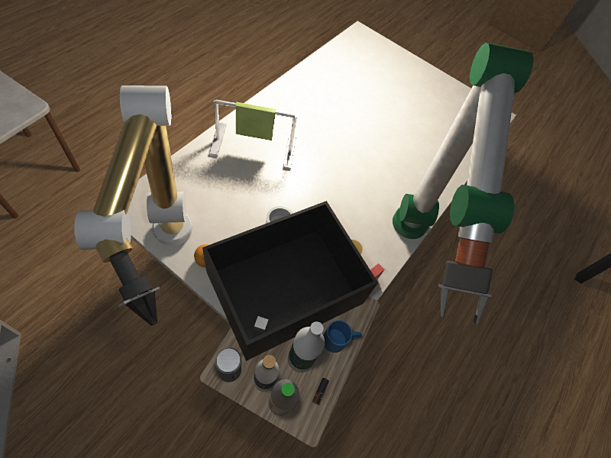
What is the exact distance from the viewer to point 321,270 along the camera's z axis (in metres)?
1.357

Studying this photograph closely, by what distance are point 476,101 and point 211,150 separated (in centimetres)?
91.2

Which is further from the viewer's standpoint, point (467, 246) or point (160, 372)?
point (160, 372)

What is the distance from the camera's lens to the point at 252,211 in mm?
1439

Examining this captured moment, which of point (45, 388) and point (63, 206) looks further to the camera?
point (63, 206)

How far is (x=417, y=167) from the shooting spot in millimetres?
1640

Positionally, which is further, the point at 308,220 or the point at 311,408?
the point at 308,220

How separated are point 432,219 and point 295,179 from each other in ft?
1.656

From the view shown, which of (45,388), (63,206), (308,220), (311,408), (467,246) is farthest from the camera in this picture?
(63,206)

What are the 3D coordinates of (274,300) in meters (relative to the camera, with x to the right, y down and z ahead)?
(-0.095, 0.219, 1.286)

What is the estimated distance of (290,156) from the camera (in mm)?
1569

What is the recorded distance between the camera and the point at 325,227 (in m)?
1.349

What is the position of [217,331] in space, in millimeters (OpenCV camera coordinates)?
(-410, 478, 1950)

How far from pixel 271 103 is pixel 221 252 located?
76.9cm

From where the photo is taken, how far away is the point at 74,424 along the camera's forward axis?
1.690 m

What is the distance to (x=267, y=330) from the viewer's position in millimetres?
1237

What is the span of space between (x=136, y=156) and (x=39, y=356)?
132.9 centimetres

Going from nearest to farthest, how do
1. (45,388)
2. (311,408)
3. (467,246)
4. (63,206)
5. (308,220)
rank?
(467,246), (311,408), (308,220), (45,388), (63,206)

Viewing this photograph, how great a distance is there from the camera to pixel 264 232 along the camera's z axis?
1.246 meters

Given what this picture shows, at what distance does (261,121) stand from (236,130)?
0.354 feet

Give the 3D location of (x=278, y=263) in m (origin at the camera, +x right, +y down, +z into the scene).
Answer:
(-0.087, 0.112, 1.349)

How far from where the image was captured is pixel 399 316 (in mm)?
2108

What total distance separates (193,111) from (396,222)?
1.694 metres
